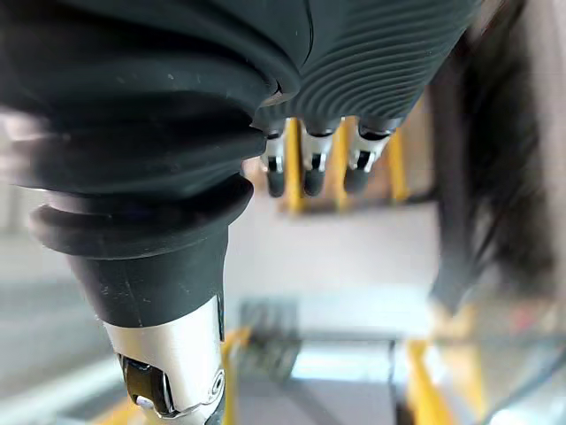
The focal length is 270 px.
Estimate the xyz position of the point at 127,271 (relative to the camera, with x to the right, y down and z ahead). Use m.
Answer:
(-0.036, 0.011, 0.065)

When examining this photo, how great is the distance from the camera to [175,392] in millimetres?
87

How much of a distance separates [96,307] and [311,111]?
0.090m

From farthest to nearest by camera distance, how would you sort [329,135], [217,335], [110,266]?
[329,135]
[217,335]
[110,266]

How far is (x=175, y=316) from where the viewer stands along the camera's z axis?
0.077 meters

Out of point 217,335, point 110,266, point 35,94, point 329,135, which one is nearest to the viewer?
point 35,94

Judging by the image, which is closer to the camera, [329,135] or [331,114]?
[331,114]

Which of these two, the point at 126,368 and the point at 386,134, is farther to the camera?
the point at 386,134

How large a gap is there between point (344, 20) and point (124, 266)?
73mm

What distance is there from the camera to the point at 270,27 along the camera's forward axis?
0.050 metres

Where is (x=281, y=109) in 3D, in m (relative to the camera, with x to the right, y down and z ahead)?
(0.002, -0.043, 0.099)

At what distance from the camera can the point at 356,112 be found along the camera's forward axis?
9.6 cm

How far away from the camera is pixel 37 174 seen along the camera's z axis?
0.152 feet

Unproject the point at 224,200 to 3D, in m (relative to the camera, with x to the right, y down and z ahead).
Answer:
(-0.012, -0.006, 0.063)

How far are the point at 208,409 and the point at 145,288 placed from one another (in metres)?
0.058

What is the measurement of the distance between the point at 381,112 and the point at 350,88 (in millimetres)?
19

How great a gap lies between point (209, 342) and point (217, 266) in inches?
1.11

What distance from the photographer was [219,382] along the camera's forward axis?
0.331 ft

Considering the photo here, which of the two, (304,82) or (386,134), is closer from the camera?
(304,82)

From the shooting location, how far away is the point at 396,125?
0.109 metres

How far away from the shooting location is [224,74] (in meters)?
0.051

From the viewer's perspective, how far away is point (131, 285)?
6.8 cm

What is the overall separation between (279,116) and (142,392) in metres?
0.107
